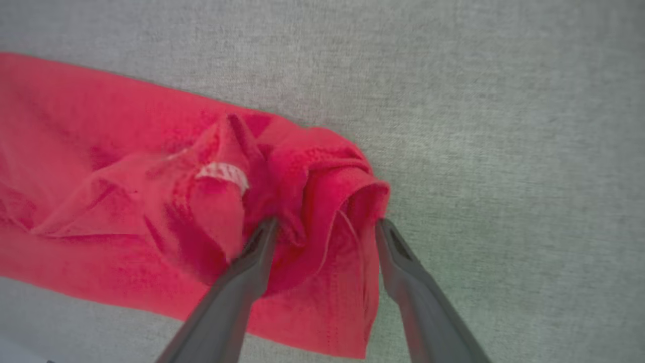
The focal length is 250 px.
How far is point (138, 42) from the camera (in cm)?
13.8
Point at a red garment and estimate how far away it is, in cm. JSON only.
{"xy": [142, 243], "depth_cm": 13.8}
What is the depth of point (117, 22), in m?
0.140
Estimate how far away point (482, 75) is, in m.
0.111
